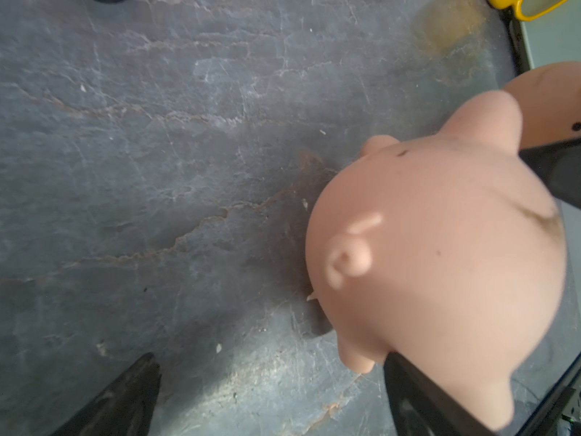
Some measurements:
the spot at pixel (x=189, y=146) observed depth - 4.8 in
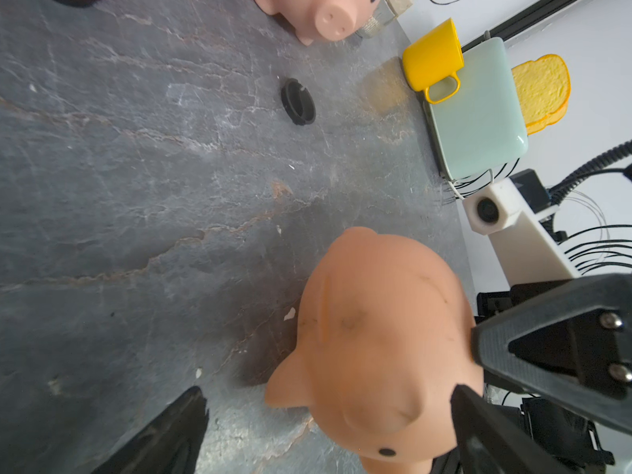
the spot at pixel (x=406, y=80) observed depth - 21.0 in
